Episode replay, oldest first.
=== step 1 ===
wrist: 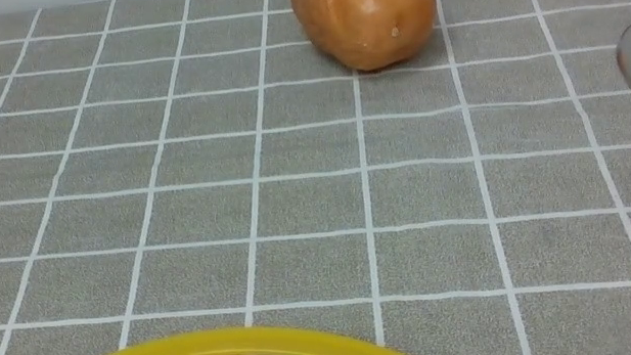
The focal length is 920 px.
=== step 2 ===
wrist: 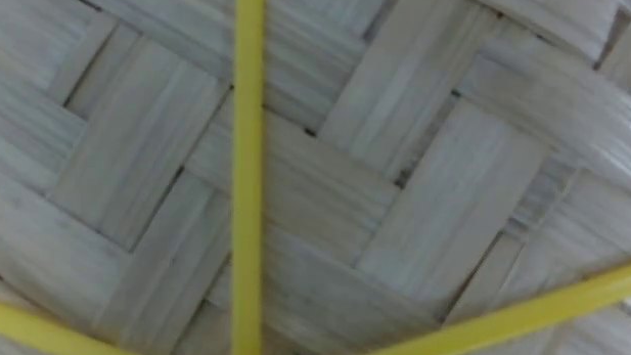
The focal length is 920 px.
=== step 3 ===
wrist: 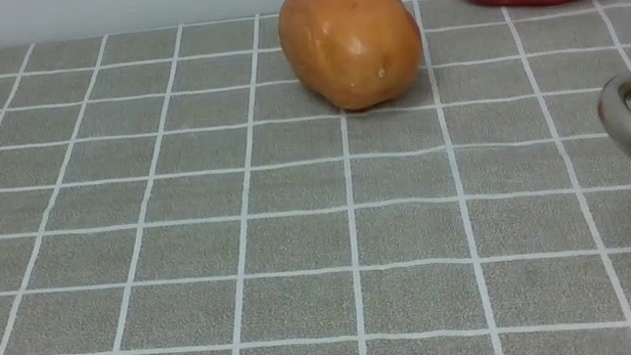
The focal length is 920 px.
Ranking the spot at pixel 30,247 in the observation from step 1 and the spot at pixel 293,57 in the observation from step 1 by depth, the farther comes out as the spot at pixel 293,57 in the observation from step 1.
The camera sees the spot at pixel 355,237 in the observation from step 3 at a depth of 38.9 centimeters.
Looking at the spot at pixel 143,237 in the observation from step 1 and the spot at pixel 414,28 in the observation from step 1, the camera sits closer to the spot at pixel 143,237 in the observation from step 1.
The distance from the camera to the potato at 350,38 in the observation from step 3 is 44.4 centimeters.
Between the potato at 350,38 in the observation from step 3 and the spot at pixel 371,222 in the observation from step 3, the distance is 9.7 centimeters.
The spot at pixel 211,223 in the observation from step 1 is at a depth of 38.6 centimeters.
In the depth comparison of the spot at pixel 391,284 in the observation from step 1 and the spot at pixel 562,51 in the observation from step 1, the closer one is the spot at pixel 391,284 in the observation from step 1.
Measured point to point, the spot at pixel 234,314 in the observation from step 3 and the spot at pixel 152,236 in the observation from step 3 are 6.7 centimeters apart.
